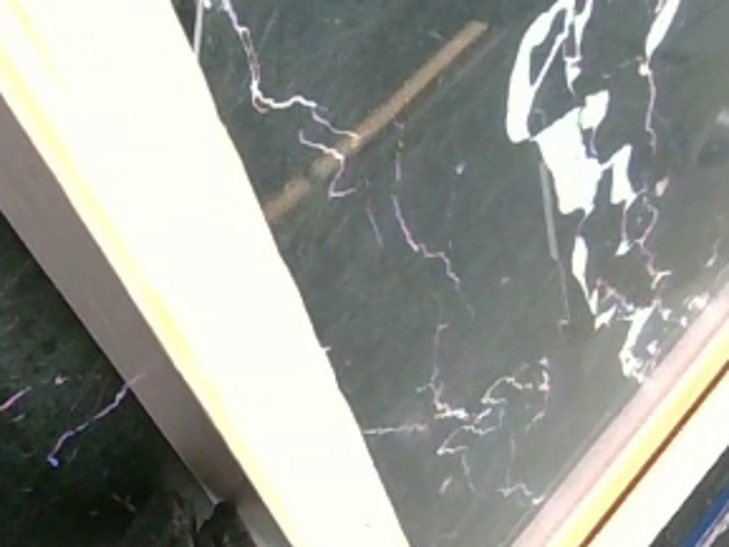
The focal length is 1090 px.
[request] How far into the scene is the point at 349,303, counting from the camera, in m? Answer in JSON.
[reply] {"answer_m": 0.157}
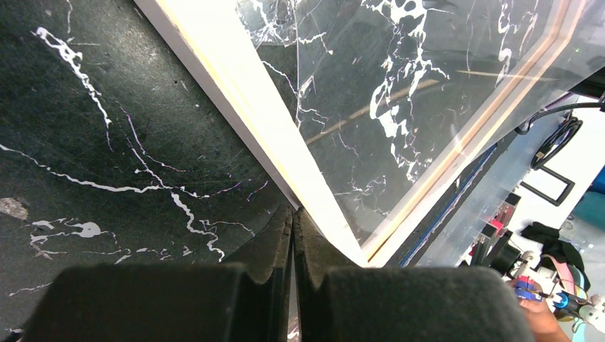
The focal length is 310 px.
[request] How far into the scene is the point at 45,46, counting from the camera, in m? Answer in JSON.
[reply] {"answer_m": 0.072}
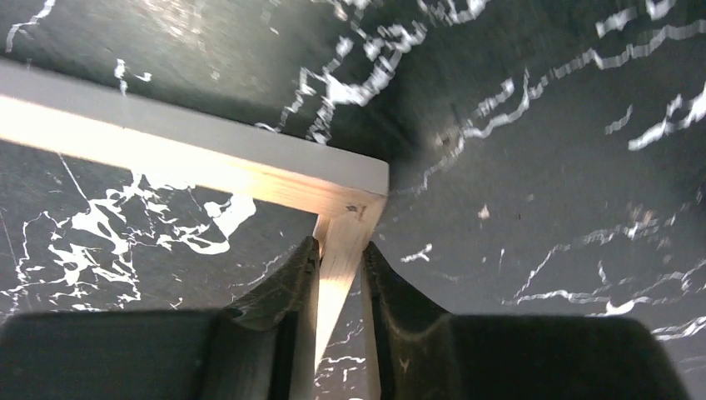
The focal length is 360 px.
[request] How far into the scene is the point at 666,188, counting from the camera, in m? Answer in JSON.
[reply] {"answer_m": 0.131}
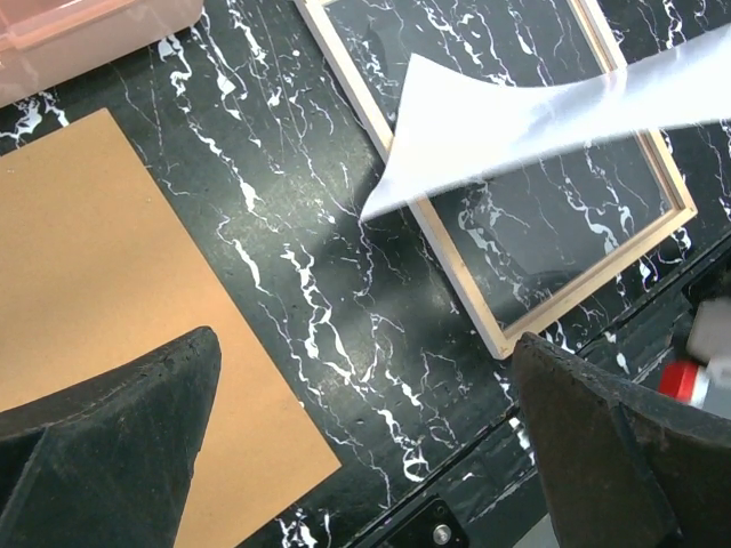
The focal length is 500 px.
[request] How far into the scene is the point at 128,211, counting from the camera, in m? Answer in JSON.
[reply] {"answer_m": 0.450}
